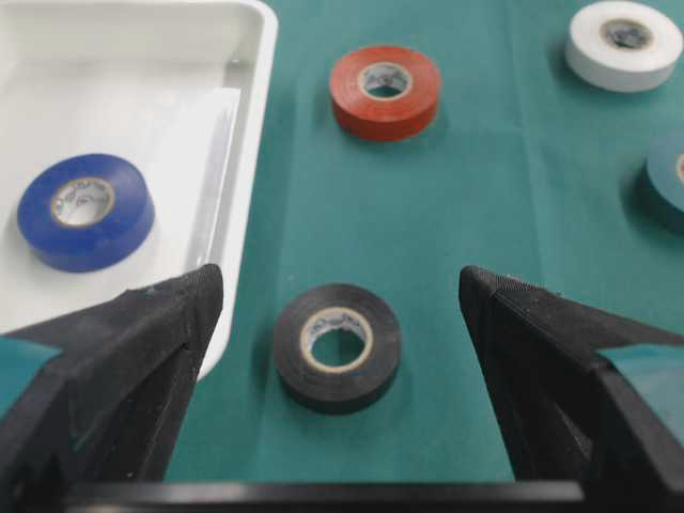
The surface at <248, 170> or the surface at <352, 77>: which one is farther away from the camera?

surface at <352, 77>

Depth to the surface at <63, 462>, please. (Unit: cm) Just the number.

8.9

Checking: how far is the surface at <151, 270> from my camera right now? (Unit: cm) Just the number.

39.6

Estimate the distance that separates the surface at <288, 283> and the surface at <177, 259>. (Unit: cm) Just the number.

6.8

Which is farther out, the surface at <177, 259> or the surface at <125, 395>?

surface at <177, 259>

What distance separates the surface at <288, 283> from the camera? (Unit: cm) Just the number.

38.9

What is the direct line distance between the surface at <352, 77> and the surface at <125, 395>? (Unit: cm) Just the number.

38.0

